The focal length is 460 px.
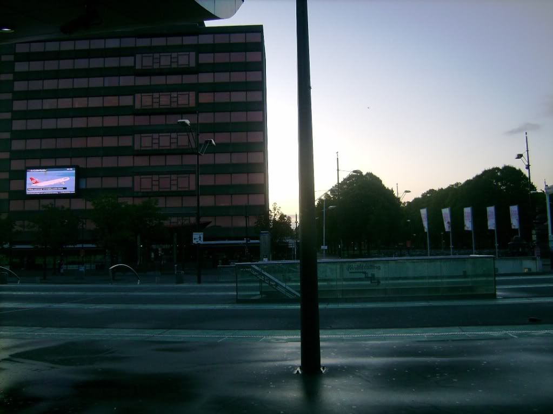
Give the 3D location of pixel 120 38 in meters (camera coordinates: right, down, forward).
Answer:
(-23.03, -24.95, 67.38)

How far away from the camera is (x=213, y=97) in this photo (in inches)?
2576

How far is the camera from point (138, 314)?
1432 cm

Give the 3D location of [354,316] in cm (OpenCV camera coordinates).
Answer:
(219, 309, 1283)

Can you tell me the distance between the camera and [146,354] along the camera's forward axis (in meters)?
8.19

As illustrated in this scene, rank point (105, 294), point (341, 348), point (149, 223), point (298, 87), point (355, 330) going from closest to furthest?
point (298, 87) < point (341, 348) < point (355, 330) < point (105, 294) < point (149, 223)

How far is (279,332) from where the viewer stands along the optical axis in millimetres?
10758

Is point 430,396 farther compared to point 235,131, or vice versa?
point 235,131

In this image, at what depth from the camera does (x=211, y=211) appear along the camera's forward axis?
64.8 metres

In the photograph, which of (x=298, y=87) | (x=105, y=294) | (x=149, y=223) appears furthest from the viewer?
(x=149, y=223)

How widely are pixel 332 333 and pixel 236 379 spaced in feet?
15.3

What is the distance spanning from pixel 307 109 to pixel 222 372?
4065mm

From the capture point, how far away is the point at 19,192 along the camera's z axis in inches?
2662

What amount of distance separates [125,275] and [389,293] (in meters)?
34.4

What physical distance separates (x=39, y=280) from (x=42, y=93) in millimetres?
40818

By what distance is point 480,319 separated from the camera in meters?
11.5

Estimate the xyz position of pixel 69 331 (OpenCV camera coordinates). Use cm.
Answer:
(-533, 320, 1173)

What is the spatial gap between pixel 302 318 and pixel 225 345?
295 cm

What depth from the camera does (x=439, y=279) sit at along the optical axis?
1661cm

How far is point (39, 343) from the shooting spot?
375 inches

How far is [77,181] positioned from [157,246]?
1581 centimetres

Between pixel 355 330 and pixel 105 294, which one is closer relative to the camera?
pixel 355 330

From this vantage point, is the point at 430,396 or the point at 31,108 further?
the point at 31,108
